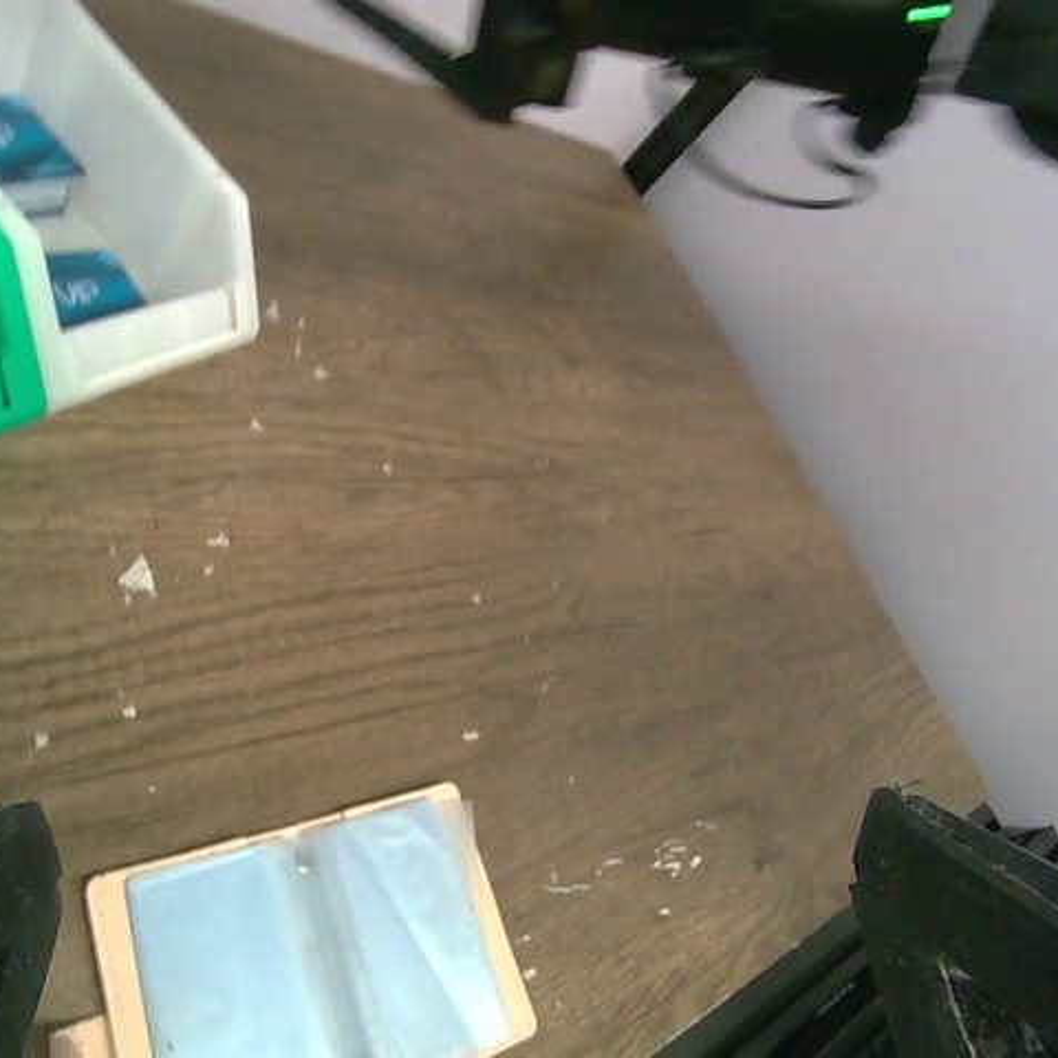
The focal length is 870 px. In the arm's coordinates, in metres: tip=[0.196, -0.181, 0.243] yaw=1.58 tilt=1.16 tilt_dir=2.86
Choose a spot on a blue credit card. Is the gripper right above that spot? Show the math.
Blue credit card: pixel (93, 287)
Where the gripper would land: (23, 1052)
Error right in the picture ~ -0.057 m, after correcting for the viewing angle (in raw pixels, the point is right of the landing spot)
Error up in the picture ~ 0.316 m
Picture right, in the arm's axes = (cos(yaw), sin(yaw)) = (cos(1.58), sin(1.58)) = (-0.009, 1.000)
Picture up, in the arm's axes = (-sin(yaw), cos(yaw)) = (-1.000, -0.009)
Move = error right * picture right + error up * picture up = -0.057 * (-0.009, 1.000) + 0.316 * (-1.000, -0.009) = (-0.315, -0.060) m
Goal = tip + move = (0.196, -0.181) + (-0.315, -0.060) = (-0.119, -0.241) m
Length of the move = sqrt((-0.315)**2 + (-0.060)**2) = 0.321 m
Lined up (within 0.02 m)? 0.321 >= 0.02, so no
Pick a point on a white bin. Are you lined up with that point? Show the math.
White bin: pixel (157, 199)
Where the gripper would land: (23, 1052)
Error right in the picture ~ -0.045 m, after correcting for the viewing angle (in raw pixels, the point is right of the landing spot)
Error up in the picture ~ 0.345 m
Picture right, in the arm's axes = (cos(yaw), sin(yaw)) = (cos(1.58), sin(1.58)) = (-0.009, 1.000)
Picture up, in the arm's axes = (-sin(yaw), cos(yaw)) = (-1.000, -0.009)
Move = error right * picture right + error up * picture up = -0.045 * (-0.009, 1.000) + 0.345 * (-1.000, -0.009) = (-0.345, -0.048) m
Goal = tip + move = (0.196, -0.181) + (-0.345, -0.048) = (-0.149, -0.229) m
Length of the move = sqrt((-0.345)**2 + (-0.048)**2) = 0.348 m
Lined up (within 0.02 m)? 0.348 >= 0.02, so no
